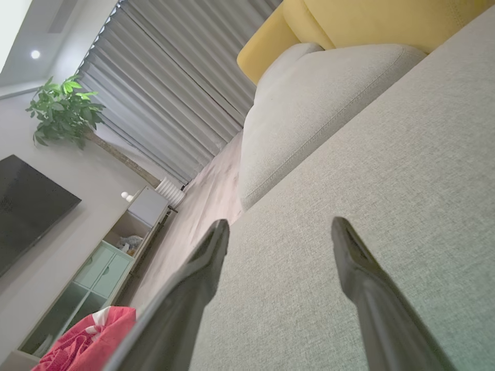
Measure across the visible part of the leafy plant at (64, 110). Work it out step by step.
Real size ≈ 73.3 cm
Endpoints: (61, 142), (68, 77)
Apparent size = √((68 − 61)² + (142 − 77)²) = 65 px
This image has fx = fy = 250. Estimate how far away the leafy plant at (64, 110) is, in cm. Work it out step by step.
Depth = focal length × real size / apparent size = 250 × 73.3 / 65 = 281.9 cm
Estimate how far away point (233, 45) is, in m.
3.165
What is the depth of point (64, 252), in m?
2.234
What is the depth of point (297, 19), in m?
1.683
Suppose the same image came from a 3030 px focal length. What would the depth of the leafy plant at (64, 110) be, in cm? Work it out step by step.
Depth = focal length × real size / apparent size = 3030 × 73.3 / 65 = 3416.9 cm
